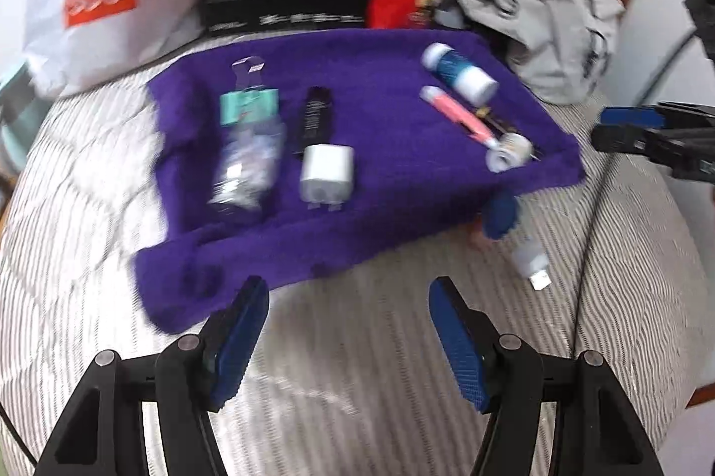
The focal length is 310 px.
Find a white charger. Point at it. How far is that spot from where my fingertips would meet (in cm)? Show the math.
Where the fingertips would meet: at (349, 282), depth ≈ 13.1 cm
White charger: at (327, 170), depth ≈ 18.8 cm
Ahead = object depth − fingertip depth = 18.8 − 13.1 = 5.7 cm
Right of the fingertips ≈ -1.3 cm
Down from the fingertips ≈ -5.4 cm
Straight-line distance = √(ahead² + right² + down²) = √(5.7² + (-1.3)² + (-5.4)²) = 8.0 cm
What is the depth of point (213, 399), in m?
0.060
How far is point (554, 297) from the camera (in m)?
0.186
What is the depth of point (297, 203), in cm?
20.1
